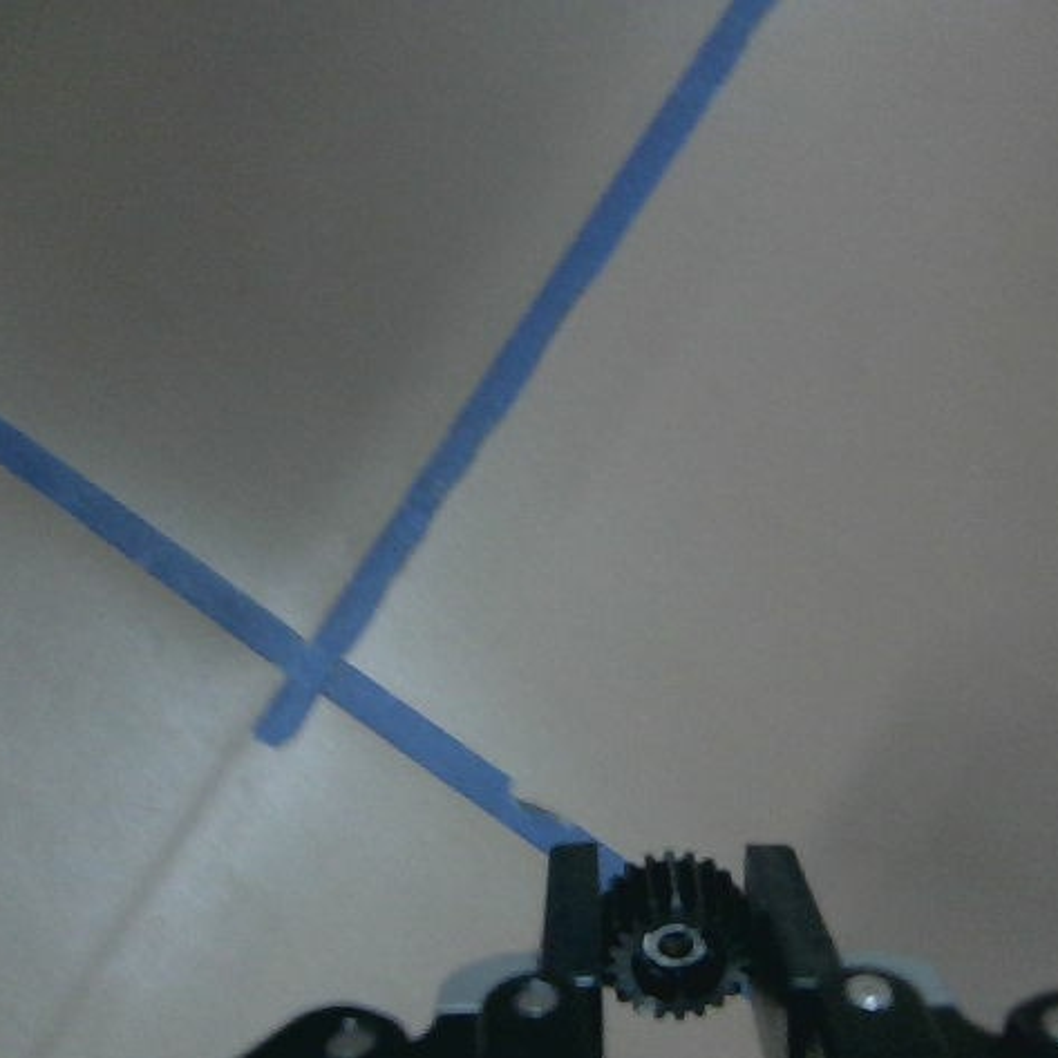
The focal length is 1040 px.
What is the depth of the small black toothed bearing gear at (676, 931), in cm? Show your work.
Physical size ≈ 2.2 cm
Edges: (672, 855), (681, 1018)
Apparent size = √((681 - 672)² + (1018 - 855)²) = 163 px
Depth = focal length · physical size / apparent size = 1040 · 2.2 / 163 = 14.0 cm
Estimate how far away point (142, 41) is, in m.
0.274
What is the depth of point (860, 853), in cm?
23.6
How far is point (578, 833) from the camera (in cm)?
24.4
